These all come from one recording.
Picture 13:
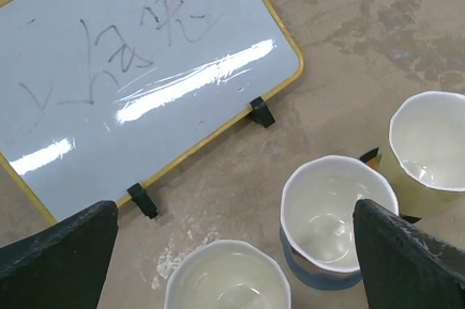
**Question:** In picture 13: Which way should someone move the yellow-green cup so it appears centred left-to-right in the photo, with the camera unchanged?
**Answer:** Left

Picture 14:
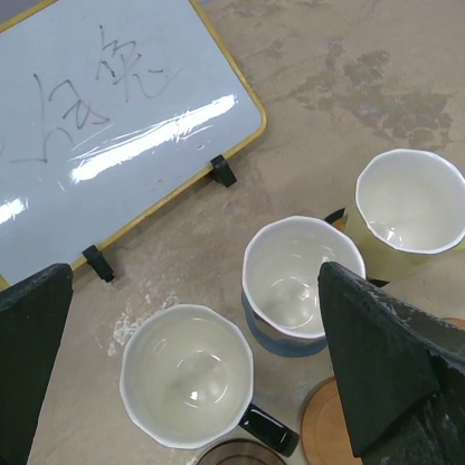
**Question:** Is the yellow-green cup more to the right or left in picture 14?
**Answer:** Right

